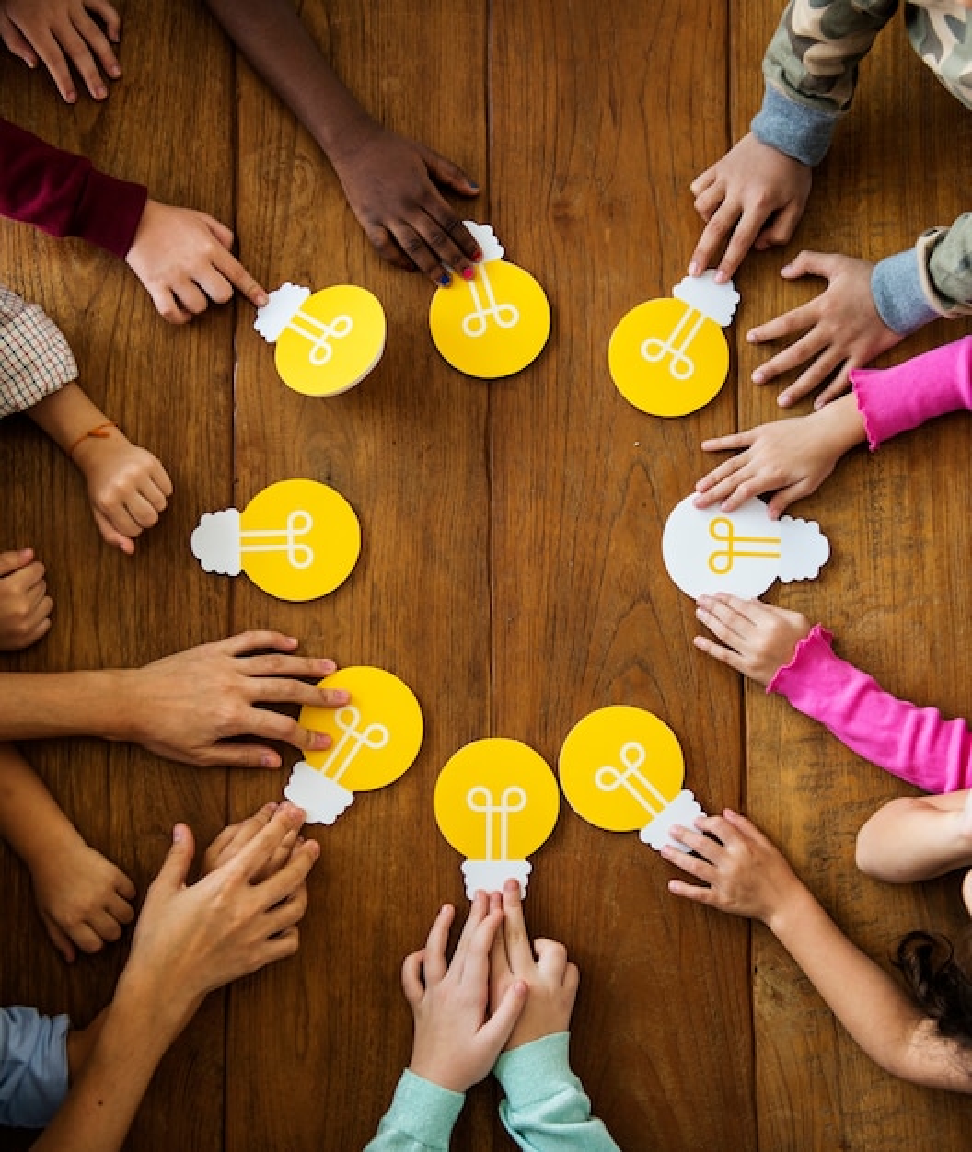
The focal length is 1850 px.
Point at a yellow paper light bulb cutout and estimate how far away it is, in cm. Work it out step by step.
Pixel: (284, 540)
Edge pixels: (192, 543), (359, 538)
Span in the image = √((359 - 192)² + (543 - 538)²) = 167 px
Physical span ≈ 14.0 cm
Distance from the camera = focal length · physical span / span in the image = 1850 · 14.0 / 167 = 155.1 cm
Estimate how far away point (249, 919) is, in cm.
148.7
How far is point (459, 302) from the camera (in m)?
1.560
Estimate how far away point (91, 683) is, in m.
1.502
